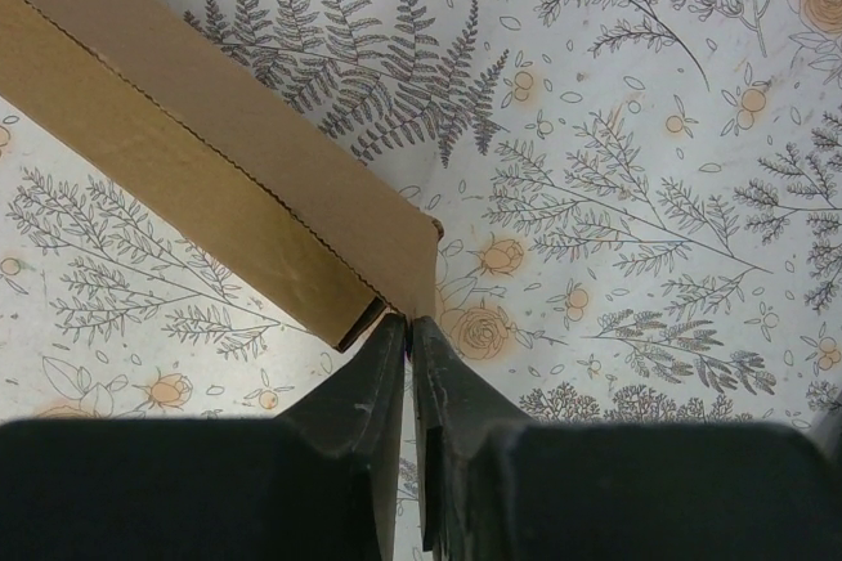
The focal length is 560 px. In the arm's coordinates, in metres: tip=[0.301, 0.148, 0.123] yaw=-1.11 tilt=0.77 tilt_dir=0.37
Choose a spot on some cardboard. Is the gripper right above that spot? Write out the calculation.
Cardboard: at (54, 30)
Where the gripper would land: (389, 269)
Gap right in the picture ≈ -0.095 m
Gap up in the picture ≈ 0.082 m
Picture right, in the arm's axes = (cos(yaw), sin(yaw)) = (cos(-1.11), sin(-1.11)) = (0.445, -0.896)
Picture up, in the arm's axes = (-sin(yaw), cos(yaw)) = (0.896, 0.445)
Move = gap right × picture right + gap up × picture up = -0.095 × (0.445, -0.896) + 0.082 × (0.896, 0.445) = (0.031, 0.122) m
Target = tip + move = (0.301, 0.148) + (0.031, 0.122) = (0.332, 0.270) m
Length of the move = √(0.031² + 0.122²) = 0.126 m
Lined up (within 0.02 m)? 0.126 ≥ 0.02, so no
